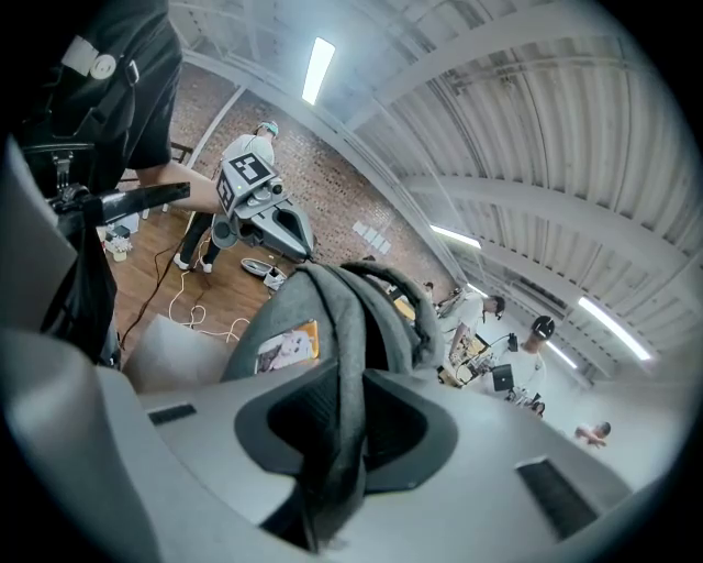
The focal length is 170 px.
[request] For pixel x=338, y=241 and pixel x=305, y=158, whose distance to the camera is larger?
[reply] pixel x=338, y=241
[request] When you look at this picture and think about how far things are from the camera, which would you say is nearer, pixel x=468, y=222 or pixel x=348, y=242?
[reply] pixel x=468, y=222
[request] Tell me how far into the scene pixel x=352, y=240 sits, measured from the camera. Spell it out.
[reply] three hundred eighty-two centimetres
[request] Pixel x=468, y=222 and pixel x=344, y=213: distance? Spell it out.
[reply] two hundred sixty-one centimetres
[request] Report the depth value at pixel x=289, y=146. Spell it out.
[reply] two hundred fifty-three centimetres
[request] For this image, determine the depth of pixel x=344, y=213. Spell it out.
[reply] three hundred forty-eight centimetres
